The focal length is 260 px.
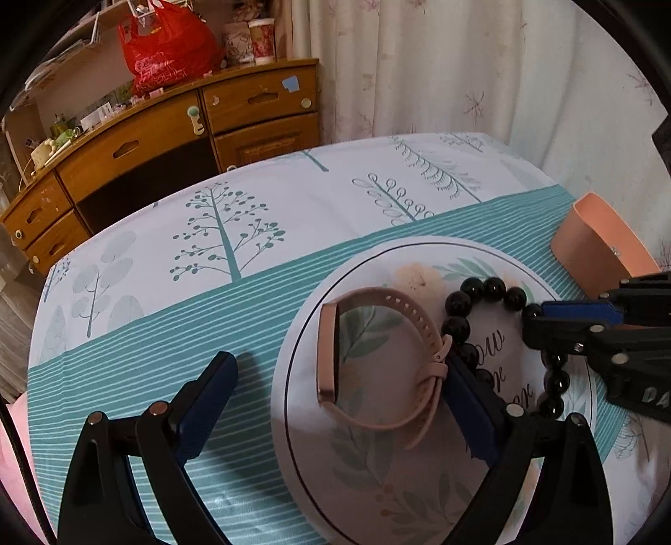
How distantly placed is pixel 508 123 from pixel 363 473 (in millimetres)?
497

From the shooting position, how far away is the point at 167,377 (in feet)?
0.356

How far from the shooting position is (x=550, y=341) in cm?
10.0

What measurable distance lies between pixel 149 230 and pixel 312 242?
0.148 m

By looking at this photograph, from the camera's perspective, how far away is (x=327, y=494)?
80 mm

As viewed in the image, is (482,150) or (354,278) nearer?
(354,278)

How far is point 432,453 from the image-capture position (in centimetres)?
8.9

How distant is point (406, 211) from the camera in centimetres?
18.1

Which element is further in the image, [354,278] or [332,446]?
[354,278]

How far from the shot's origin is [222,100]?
512 mm

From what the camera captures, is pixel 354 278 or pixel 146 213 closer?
pixel 354 278

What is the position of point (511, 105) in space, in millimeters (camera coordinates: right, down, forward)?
(291, -295, 269)

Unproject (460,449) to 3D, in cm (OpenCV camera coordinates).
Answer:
(5.7, 7.5, 8.9)

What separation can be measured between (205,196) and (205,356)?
14.9 cm

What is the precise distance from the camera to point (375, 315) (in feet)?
0.430

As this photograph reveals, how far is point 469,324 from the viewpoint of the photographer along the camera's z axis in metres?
0.116

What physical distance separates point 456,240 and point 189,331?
0.179 m
